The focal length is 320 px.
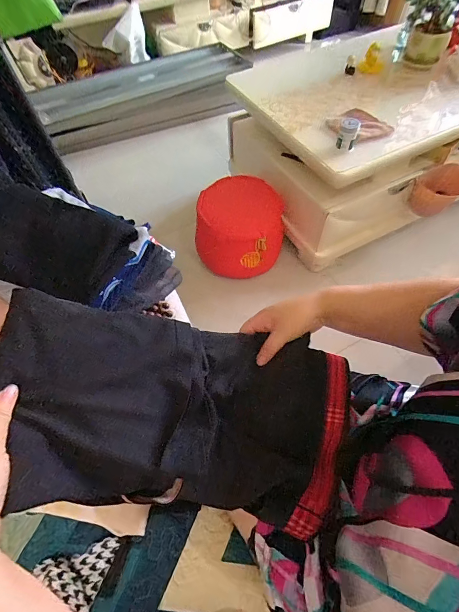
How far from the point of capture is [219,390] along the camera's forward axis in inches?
16.88

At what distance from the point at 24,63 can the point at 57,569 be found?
7.627ft

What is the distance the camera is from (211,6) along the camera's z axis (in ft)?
6.759

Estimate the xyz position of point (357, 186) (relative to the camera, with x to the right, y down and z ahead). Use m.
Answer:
(0.390, -0.364, 0.969)

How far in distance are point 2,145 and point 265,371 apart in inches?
32.13

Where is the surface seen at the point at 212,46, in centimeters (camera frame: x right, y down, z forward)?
(-11.0, -165.7, 203.5)

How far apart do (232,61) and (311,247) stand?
162.1 centimetres

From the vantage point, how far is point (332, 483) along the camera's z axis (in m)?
0.411

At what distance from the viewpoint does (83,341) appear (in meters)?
0.345

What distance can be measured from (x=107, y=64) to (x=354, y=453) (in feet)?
8.365

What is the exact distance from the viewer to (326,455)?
17.05 inches

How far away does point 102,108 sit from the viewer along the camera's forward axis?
2296 millimetres

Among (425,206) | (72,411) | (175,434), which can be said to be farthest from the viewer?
(425,206)

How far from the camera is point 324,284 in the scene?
1.294 metres

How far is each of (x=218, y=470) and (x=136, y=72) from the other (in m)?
2.459

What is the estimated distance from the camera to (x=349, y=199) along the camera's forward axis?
1009 mm

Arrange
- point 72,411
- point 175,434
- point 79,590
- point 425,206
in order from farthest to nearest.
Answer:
point 425,206
point 79,590
point 175,434
point 72,411

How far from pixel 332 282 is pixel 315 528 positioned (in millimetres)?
1044

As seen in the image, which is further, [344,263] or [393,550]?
[344,263]

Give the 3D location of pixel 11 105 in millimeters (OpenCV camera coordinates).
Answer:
(-571, -525, 834)

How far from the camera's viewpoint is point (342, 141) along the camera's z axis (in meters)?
0.889

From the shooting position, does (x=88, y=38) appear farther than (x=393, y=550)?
Yes

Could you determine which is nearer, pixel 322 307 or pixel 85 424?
pixel 85 424
